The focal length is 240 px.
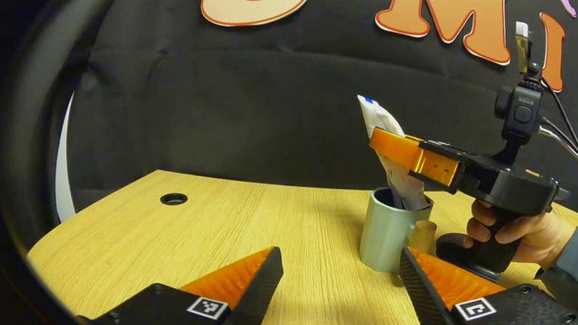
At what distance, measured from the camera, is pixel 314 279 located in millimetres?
248

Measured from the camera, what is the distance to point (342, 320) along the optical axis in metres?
0.181

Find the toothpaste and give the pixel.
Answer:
[379,116]

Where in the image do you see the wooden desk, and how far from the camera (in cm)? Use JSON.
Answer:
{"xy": [162, 240], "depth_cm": 30.0}

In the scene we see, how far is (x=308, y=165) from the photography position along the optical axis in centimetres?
51.4

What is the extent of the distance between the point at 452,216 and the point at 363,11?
20.55 inches

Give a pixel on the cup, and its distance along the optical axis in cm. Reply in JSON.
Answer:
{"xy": [386, 237], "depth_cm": 23.9}

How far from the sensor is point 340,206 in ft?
1.464

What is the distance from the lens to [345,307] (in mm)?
199

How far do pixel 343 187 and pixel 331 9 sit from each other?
45.1cm

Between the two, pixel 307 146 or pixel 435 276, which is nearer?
pixel 435 276

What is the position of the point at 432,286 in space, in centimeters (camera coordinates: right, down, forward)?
(6.6, 7.2, 8.3)

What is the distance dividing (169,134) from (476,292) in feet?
2.020

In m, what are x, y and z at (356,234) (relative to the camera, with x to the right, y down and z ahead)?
(0.105, 0.135, 0.348)

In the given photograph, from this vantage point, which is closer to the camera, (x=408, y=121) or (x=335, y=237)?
(x=335, y=237)

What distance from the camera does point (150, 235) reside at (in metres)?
0.306

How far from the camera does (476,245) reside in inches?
6.63

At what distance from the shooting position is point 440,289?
7.9 centimetres

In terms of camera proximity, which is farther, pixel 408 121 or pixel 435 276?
pixel 408 121

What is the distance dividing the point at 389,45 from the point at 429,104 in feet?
0.564
